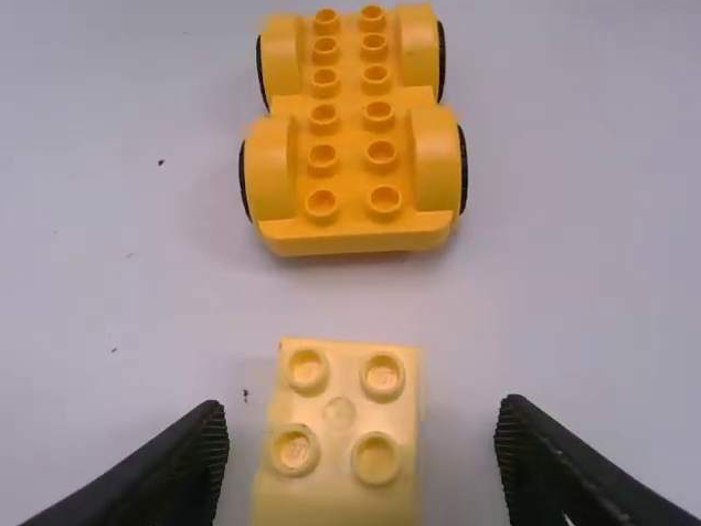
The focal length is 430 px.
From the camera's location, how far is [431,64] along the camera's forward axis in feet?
0.43

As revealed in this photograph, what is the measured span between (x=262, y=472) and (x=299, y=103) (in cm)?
10.2

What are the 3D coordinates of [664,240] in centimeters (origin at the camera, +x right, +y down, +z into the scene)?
(9.4, -0.7, 12.6)

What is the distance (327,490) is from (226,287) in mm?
67

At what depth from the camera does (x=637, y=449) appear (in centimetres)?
10.0

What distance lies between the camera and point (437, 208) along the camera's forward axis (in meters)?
0.11

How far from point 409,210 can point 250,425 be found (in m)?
0.07

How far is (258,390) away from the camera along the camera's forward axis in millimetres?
113

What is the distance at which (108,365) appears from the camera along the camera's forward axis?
0.12m

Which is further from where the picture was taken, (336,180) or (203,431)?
(336,180)

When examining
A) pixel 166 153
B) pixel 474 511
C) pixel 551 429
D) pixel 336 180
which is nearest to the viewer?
pixel 551 429

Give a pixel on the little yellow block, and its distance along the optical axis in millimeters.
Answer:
[341,412], 87 millimeters

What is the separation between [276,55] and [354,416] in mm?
109

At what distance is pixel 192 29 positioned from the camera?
0.19 meters

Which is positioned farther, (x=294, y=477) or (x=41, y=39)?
(x=41, y=39)

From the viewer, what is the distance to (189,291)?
12.8 centimetres

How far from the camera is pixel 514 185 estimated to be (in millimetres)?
139

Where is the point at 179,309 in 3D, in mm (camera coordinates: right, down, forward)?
(-50, 14, 126)
